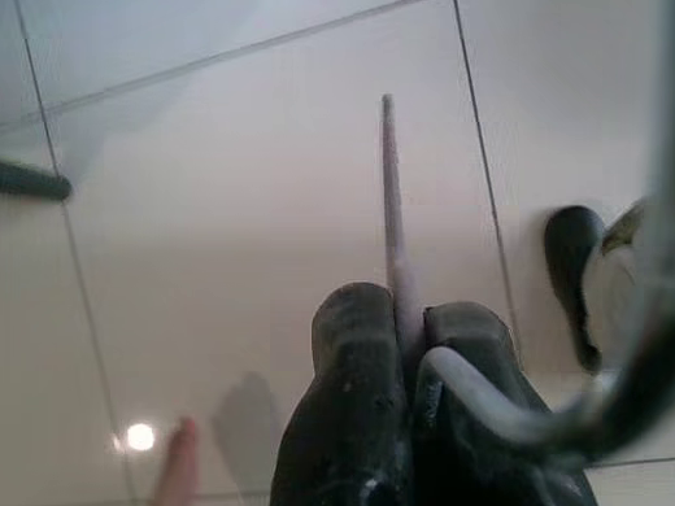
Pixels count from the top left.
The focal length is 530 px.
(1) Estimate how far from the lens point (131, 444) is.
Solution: 0.786 m
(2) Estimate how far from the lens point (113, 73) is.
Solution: 0.765 m
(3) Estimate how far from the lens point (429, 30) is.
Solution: 0.616 m
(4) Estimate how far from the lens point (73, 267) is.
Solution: 0.793 m
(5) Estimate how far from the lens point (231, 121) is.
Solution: 0.698 m
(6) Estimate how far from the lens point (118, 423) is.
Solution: 0.790 m
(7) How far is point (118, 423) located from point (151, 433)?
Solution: 0.058 m
